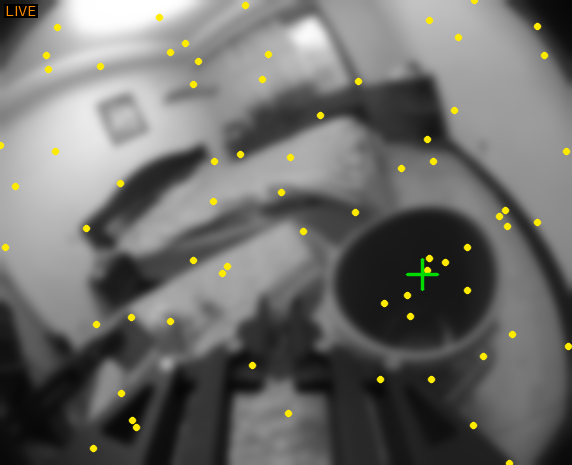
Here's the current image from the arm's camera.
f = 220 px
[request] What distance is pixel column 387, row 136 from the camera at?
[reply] 2.4 metres
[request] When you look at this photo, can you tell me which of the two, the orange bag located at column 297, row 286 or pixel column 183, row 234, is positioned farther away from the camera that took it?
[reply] pixel column 183, row 234
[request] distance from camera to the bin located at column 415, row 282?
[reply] 0.4 metres
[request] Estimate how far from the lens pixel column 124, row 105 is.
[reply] 1.8 metres
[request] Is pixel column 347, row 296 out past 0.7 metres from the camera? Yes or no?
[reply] no
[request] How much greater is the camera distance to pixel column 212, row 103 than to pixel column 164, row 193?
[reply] 0.9 metres
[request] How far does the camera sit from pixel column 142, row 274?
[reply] 1.6 metres
